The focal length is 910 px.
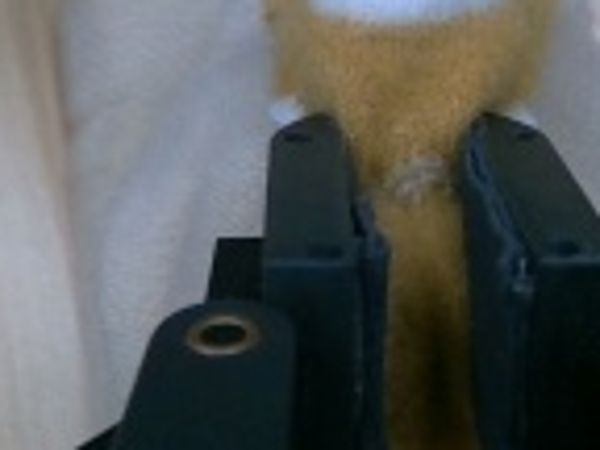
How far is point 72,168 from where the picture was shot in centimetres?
23.8

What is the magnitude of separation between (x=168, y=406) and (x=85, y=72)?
193mm

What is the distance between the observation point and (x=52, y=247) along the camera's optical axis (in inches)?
9.40

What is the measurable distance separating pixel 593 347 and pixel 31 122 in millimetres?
208

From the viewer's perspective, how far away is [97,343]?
22.0 cm

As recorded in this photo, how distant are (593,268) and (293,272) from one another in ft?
0.08

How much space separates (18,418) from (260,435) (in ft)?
0.58

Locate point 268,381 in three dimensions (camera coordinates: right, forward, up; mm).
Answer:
(-2, 66, -11)

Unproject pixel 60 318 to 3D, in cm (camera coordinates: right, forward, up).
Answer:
(-5.9, 23.1, -2.3)

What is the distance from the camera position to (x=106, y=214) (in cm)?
22.7

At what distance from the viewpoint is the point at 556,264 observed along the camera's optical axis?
7.5 cm

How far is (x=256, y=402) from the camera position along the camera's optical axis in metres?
0.06

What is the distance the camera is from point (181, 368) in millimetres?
68

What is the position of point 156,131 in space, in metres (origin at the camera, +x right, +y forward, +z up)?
(-0.036, 0.229, 0.024)

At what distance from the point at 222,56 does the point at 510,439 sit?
164 millimetres

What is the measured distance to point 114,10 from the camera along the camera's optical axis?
0.25 metres

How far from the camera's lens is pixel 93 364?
22.2 centimetres
